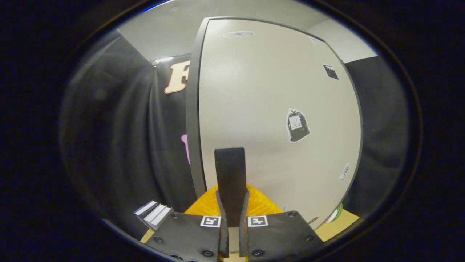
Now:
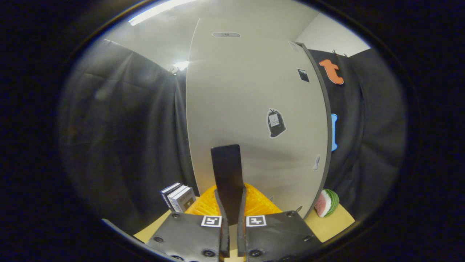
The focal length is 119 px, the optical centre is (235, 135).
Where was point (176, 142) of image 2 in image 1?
[147, 145]
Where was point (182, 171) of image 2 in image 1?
[157, 183]
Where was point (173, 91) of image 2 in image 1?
[149, 84]
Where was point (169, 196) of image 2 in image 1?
[146, 220]
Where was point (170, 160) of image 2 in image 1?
[141, 168]
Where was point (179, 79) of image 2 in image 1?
[159, 71]
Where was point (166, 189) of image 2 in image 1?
[140, 210]
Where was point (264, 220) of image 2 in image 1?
on the gripper
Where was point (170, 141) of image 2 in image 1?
[141, 144]
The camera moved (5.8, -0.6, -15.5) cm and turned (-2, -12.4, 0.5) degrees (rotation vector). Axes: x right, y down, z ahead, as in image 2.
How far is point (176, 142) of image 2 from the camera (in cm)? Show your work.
In image 1: (147, 145)
Lens distortion: too large to triangulate
Depth by eye ≈ 95.5 cm
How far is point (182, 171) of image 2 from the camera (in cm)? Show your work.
In image 1: (157, 183)
Lens distortion: too large to triangulate
Depth by eye ≈ 96.3 cm
